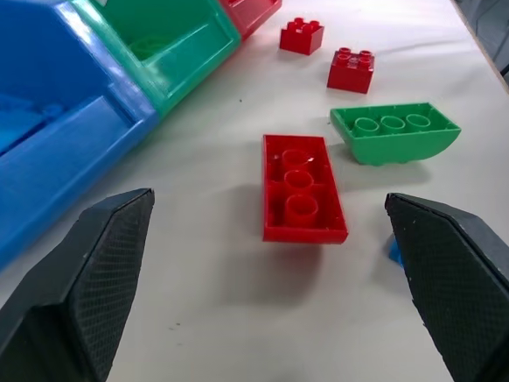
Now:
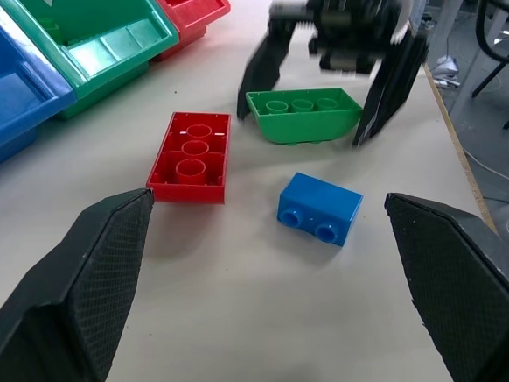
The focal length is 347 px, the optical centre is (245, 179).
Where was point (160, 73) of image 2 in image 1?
[219, 77]
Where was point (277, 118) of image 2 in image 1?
[372, 141]
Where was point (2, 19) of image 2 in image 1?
[88, 39]
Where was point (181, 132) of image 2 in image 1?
[275, 158]
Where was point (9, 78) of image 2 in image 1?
[97, 102]
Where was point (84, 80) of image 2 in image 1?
[163, 97]
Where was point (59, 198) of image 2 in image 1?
[153, 230]
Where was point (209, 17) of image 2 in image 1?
[265, 14]
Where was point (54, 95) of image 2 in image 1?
[140, 119]
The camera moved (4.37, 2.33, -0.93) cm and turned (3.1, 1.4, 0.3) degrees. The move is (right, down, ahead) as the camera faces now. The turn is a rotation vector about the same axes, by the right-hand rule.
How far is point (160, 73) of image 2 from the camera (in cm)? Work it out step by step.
In image 1: (219, 77)
Lens distortion: small
With the camera's turn undone = (219, 77) rotated by (-3.1, -1.4, -0.3) degrees = (210, 97)
Parallax in x = 210 - 160 = 50 px
Pixels from centre = 210 - 245 = -35 px
Depth = (focal length * move right - pixels from centre * move ahead) / parallax = (347 * 4.37 - (-35) * (-0.93)) / 50 = (1516.39 - 32.55) / 50 = 1483.84 / 50 = 29.7 cm
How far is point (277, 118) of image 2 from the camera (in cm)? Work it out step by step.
In image 1: (372, 141)
Lens distortion: small
With the camera's turn undone = (372, 141) rotated by (-3.1, -1.4, -0.3) degrees = (362, 160)
Parallax in x = 362 - 277 = 85 px
Pixels from centre = 362 - 245 = 117 px
Depth = (focal length * move right - pixels from centre * move ahead) / parallax = (347 * 4.37 - 117 * (-0.93)) / 85 = (1516.39 - (-108.81)) / 85 = 1625.2 / 85 = 19.1 cm
